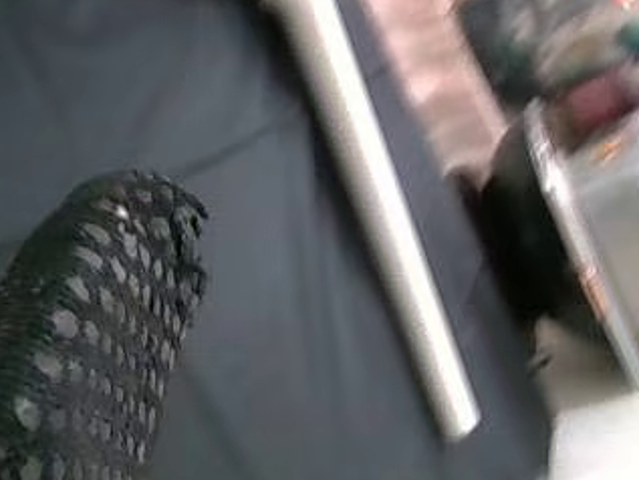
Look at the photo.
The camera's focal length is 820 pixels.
The estimated depth of the surface at (146, 228) from the camera is 0.086 meters.
From where the picture was taken, the surface at (379, 214) is about 0.606 meters away.
Depth-wise, of the surface at (599, 188) and the surface at (244, 420), the nearer is the surface at (244, 420).
The surface at (113, 275) lies at roughly 0.077 meters from the camera.
In the real scene, the surface at (113, 275) and the surface at (146, 228) are separated by 0.010 meters, point to point.
In this photo, of the surface at (402, 325) and the surface at (543, 474), the more distant one is the surface at (543, 474).
The direct distance between the surface at (379, 214) and the surface at (402, 325) works out to 0.085 meters.
